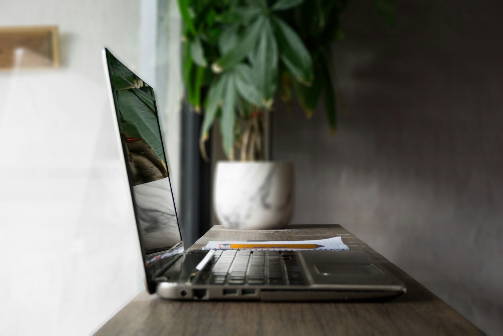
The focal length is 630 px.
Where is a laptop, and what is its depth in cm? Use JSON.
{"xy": [218, 265], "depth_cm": 69.4}
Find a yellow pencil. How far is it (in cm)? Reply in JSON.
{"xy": [269, 246], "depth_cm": 85.4}
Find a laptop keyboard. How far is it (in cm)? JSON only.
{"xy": [252, 268], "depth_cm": 67.8}
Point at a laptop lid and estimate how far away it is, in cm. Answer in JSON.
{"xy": [145, 167], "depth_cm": 67.9}
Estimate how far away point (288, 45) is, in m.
1.293
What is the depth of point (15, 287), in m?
0.729
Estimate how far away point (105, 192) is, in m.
0.943
